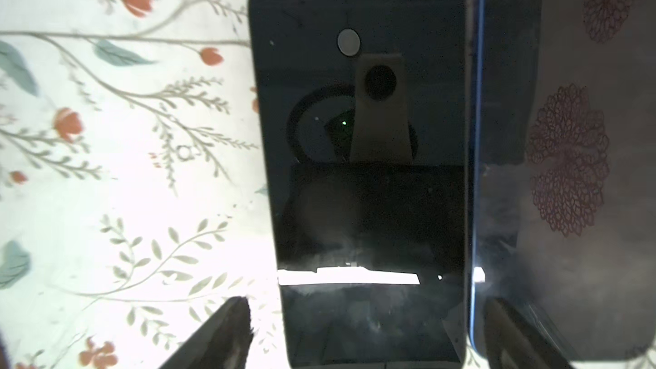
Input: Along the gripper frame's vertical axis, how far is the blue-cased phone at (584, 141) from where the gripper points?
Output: Up: 4.1 cm
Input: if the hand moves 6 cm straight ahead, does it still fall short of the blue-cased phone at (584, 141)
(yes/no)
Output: No
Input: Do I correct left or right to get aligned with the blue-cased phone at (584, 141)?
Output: Right
